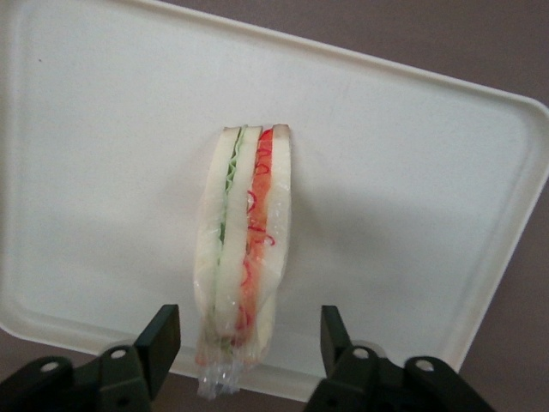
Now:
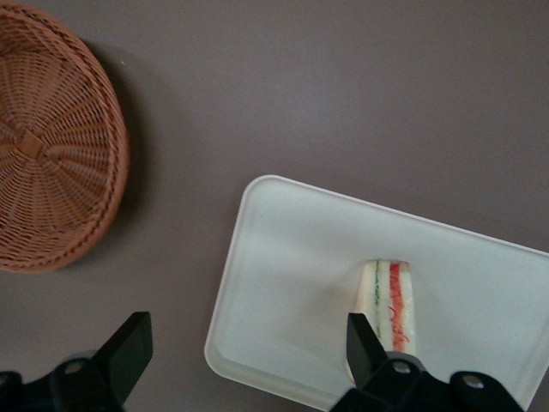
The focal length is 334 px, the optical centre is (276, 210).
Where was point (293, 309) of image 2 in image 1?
[120, 222]
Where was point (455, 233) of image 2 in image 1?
[361, 72]
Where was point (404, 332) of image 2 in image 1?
[268, 229]
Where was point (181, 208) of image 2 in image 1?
out of view
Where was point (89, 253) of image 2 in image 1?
out of view
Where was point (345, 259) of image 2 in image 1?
[190, 130]
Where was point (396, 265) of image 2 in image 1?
[269, 131]
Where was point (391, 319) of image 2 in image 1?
[248, 211]
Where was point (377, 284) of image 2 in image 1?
[232, 160]
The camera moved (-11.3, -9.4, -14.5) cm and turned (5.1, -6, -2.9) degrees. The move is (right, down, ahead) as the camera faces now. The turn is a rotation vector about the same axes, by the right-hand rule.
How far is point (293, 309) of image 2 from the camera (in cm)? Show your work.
Same point in image 1: (120, 222)
Lens distortion: small
Corrected for the turn = (120, 222) rotated by (-5.1, 6, 2.9) degrees = (159, 244)
Parallax in x = 159 - 293 = -134 px
Pixels from centre = 159 - 276 = -117 px
Depth = (focal length · move right - pixels from centre · move ahead) / parallax = (334 · (-11.3) - (-117) · (-14.5)) / (-134) = (-3774.2 - 1696.5) / (-134) = -5470.7 / (-134) = 40.8 cm
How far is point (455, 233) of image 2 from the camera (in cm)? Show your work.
Same point in image 1: (361, 72)
Lens distortion: small
Corrected for the turn = (361, 72) rotated by (-5.1, 6, 2.9) degrees = (402, 107)
Parallax in y = 107 - 233 = -126 px
Pixels from centre = 107 - 210 = -103 px
Depth = (focal length · move down - pixels from centre · move ahead) / parallax = (334 · (-9.4) - (-103) · (-14.5)) / (-126) = (-3139.6 - 1493.5) / (-126) = -4633.1 / (-126) = 36.8 cm
